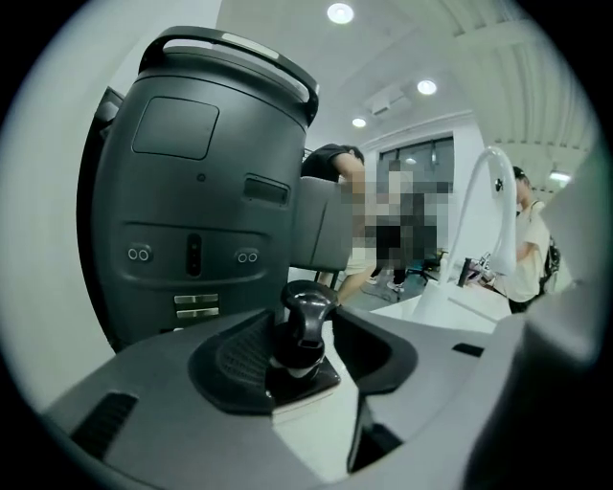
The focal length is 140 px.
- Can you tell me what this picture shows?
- A fisheye view of a bright indoor room shows a large dark machine with a top handle, a curved white faucet-like fixture, a black fitting in the foreground, and a few people in the background, partly pixelated.
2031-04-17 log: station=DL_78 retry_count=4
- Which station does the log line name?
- DL_78
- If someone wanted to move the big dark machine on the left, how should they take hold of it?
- Grip it by the handle bar along its top, and check that it is free to move first.
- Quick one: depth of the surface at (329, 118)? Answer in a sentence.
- The distance between the lens and the surface at (329, 118) is 433.1 centimeters.
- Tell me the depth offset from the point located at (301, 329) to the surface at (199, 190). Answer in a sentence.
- Relative to the point located at (301, 329), the surface at (199, 190) is further back by 15.3 centimeters.
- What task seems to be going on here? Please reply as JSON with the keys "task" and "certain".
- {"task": "unclear; the camera is facing a large dark machine while people stand or bend nearby", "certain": false}
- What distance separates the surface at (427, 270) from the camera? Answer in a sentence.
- The depth of the surface at (427, 270) is 225.5 centimeters.
